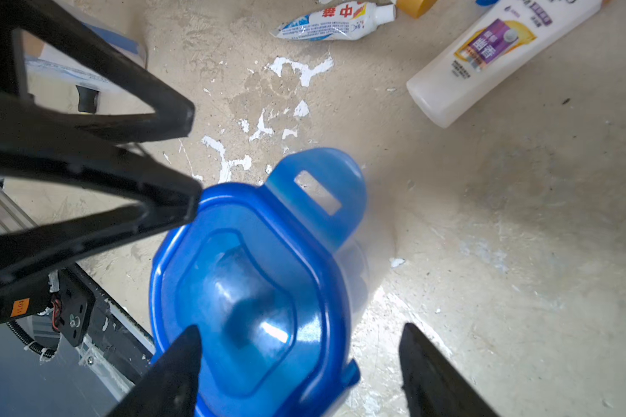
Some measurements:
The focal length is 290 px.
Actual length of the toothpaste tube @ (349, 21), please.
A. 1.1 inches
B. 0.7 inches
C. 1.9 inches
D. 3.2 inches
D
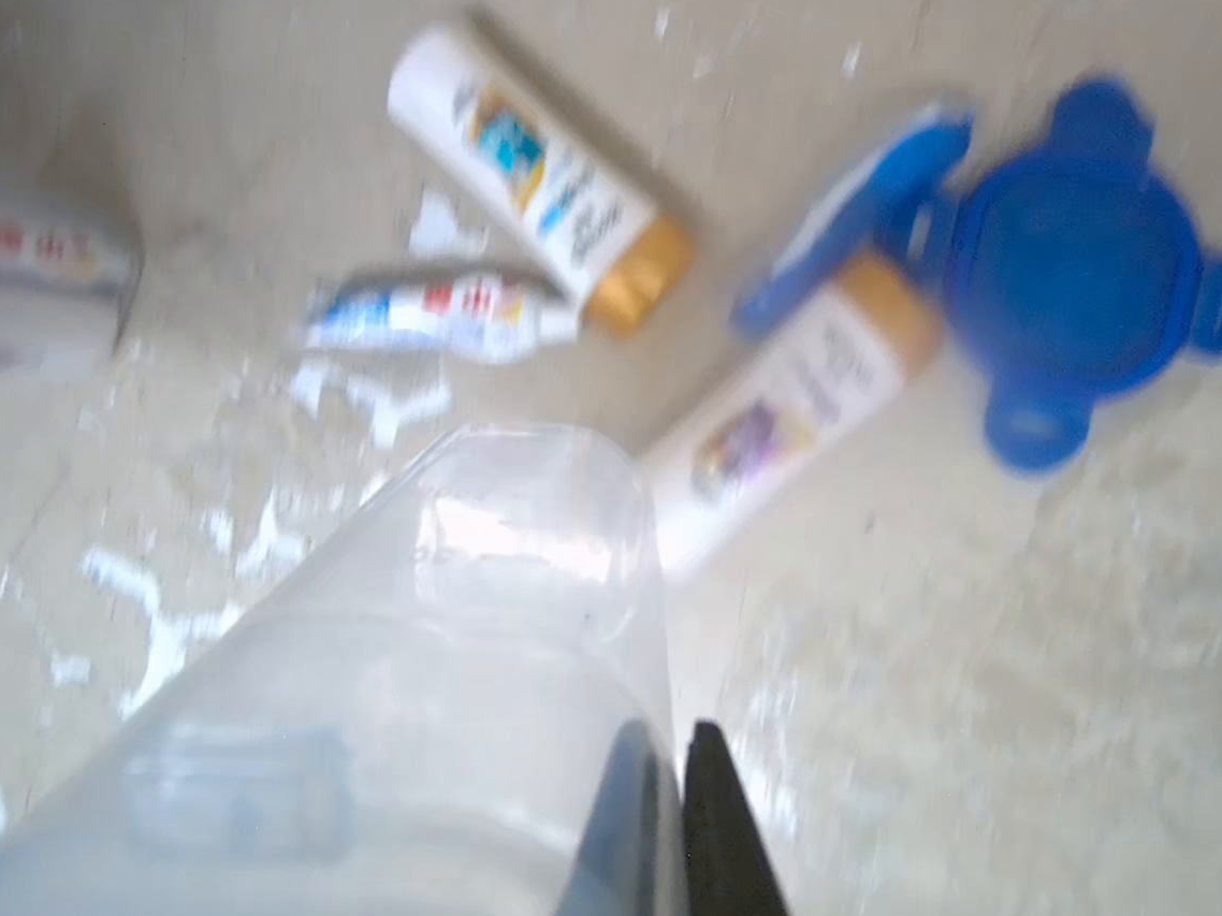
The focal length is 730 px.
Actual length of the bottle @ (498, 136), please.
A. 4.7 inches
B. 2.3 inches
A
